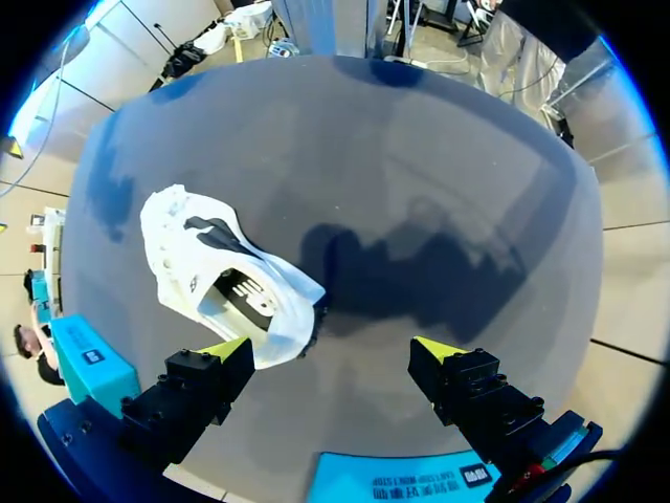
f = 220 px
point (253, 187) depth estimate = 26.3 centimeters.
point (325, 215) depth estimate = 25.5 centimeters.
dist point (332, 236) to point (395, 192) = 9.2 centimeters.
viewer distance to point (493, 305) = 23.6 centimeters.
